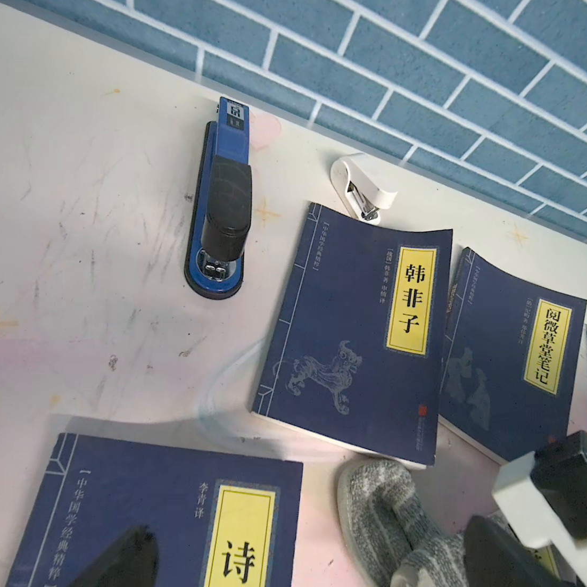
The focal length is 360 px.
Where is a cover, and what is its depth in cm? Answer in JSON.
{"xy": [355, 351], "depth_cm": 27.0}
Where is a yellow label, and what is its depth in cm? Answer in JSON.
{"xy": [415, 267], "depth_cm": 30.1}
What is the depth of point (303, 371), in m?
0.252
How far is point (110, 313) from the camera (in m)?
0.227
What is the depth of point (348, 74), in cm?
35.0
